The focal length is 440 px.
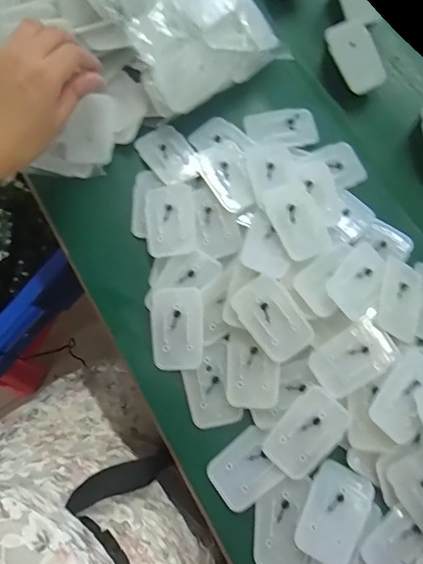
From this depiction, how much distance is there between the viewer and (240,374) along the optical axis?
1.204 feet

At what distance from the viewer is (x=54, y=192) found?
42.2 cm

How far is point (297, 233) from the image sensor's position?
0.381m

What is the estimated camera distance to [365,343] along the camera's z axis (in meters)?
0.358

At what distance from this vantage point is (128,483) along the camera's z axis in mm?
354

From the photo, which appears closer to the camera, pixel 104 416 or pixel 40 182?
pixel 40 182

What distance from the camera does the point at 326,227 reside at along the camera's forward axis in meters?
0.388

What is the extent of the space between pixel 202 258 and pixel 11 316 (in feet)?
0.838

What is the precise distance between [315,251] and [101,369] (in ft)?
0.983

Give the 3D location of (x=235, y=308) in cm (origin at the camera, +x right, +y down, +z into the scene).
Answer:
(2.0, 2.2, 36.6)

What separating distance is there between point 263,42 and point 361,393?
336mm

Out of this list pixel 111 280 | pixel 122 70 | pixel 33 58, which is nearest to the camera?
pixel 33 58

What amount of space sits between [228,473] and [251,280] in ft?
0.518

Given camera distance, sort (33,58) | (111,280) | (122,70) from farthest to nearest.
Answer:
1. (122,70)
2. (111,280)
3. (33,58)

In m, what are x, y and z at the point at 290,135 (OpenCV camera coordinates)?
(0.078, -0.144, 0.428)

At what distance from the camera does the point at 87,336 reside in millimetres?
989

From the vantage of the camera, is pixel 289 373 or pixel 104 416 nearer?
pixel 289 373

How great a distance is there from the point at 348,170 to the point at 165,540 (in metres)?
0.364

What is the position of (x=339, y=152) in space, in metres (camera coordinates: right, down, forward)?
(0.124, -0.126, 0.423)

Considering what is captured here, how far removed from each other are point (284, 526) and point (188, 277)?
21.7cm

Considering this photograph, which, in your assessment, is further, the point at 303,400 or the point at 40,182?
the point at 40,182

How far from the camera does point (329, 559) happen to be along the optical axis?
1.077ft

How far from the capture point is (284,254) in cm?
37.8
